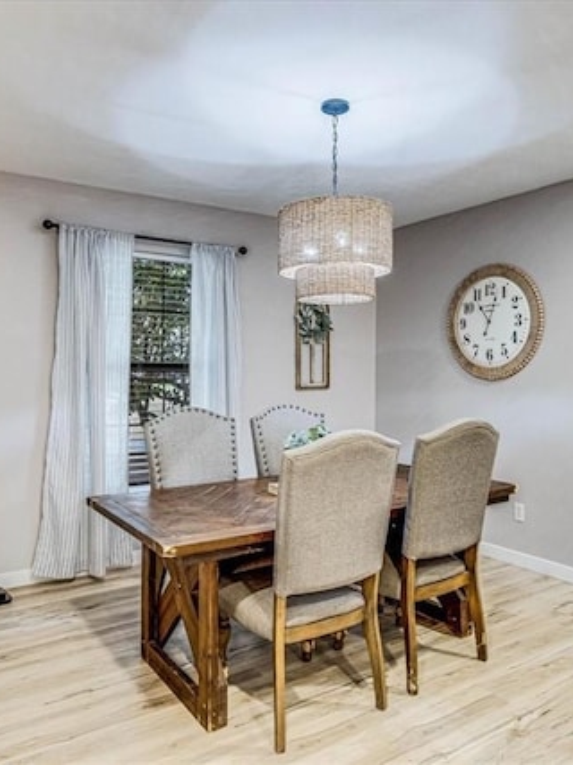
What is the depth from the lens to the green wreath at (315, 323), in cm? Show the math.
Edge pixels: (316, 304), (316, 343)
Actual size parallel to the image plane ~ 31.7 cm
Apparent size = 343 - 304 = 39 px
Focal length ~ 630 px
Distance from the camera = focal length * actual size / apparent size = 630 * 31.7 / 39 = 512.1 cm
